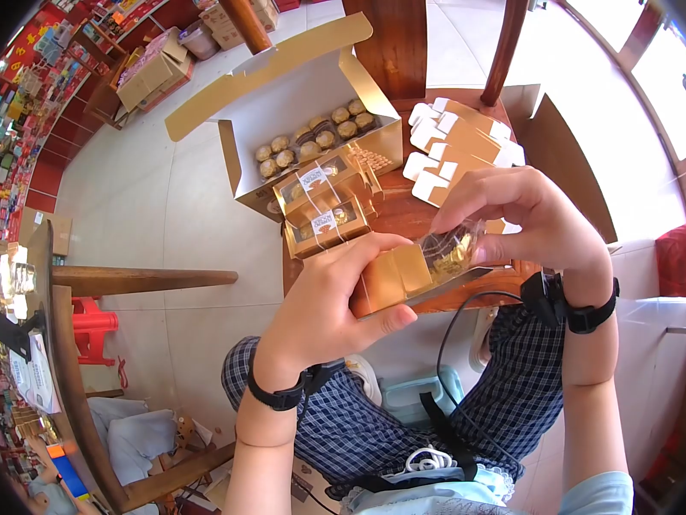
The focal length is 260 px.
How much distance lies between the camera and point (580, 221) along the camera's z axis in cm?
11.9

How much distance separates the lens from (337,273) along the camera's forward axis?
0.18m

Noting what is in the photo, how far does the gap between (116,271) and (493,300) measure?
30.11 inches

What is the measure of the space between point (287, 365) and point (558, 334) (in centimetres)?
33.9

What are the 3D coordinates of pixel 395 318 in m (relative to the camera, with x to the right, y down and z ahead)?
(0.034, 0.040, 0.167)

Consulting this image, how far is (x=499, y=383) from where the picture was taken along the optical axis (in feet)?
1.07

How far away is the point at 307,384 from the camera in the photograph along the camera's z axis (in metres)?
0.26

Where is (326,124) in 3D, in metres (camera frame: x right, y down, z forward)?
(-0.029, -0.229, 0.416)

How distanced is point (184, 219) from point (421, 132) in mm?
1061

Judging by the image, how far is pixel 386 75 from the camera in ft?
1.19

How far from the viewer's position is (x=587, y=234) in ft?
0.39

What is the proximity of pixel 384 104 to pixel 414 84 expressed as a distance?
0.17m

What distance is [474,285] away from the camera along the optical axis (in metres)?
0.36

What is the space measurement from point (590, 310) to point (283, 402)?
294mm

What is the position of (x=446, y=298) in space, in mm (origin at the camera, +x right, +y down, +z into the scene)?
(156, 61, 373)

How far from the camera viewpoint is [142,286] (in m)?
0.54

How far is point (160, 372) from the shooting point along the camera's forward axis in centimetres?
97.7
